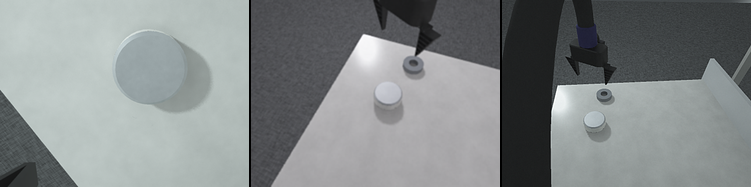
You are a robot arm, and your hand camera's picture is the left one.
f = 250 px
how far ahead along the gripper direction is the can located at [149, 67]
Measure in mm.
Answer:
190 millimeters along the approach axis.
